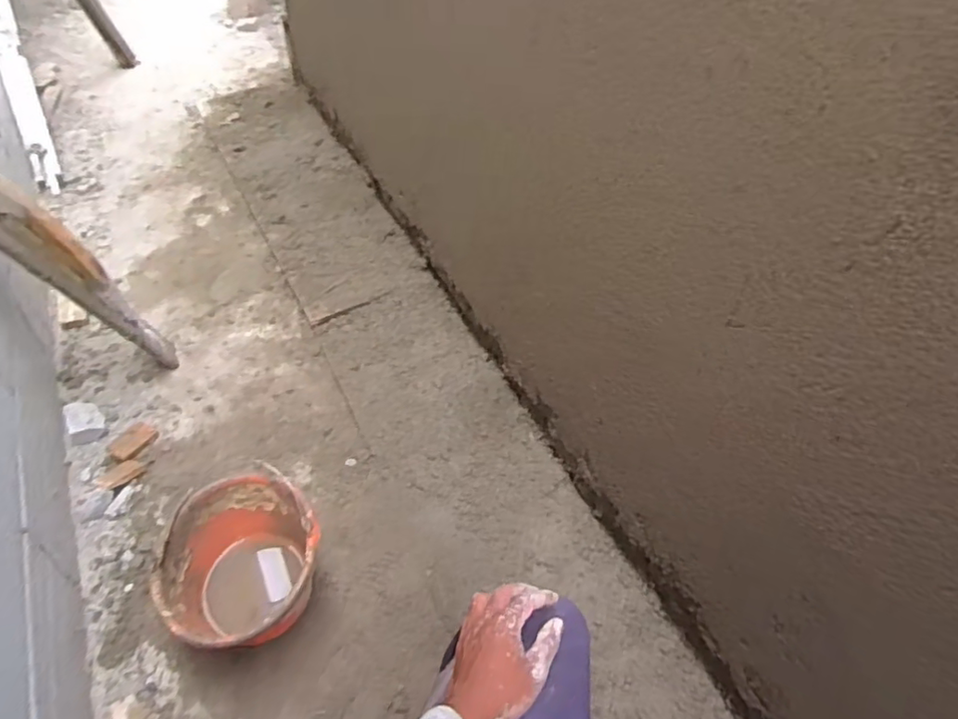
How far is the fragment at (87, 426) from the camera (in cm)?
118.5
